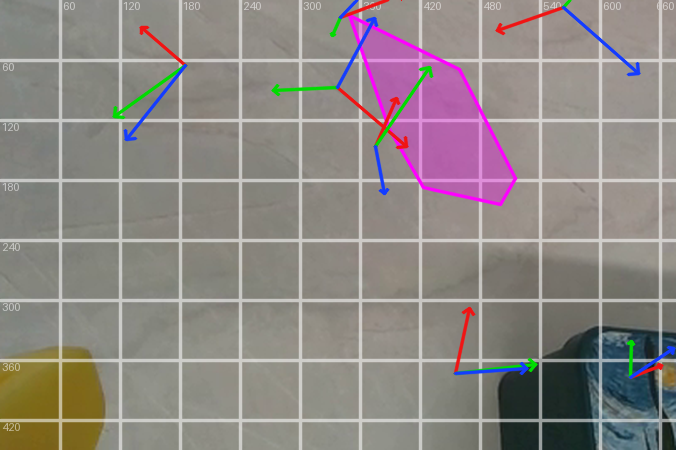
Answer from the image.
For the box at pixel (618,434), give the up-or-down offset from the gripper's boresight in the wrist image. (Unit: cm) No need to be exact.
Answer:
Down by 13 cm
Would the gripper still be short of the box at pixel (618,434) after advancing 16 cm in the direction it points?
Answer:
No
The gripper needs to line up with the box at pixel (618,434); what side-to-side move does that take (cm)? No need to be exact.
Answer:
Right by 7 cm
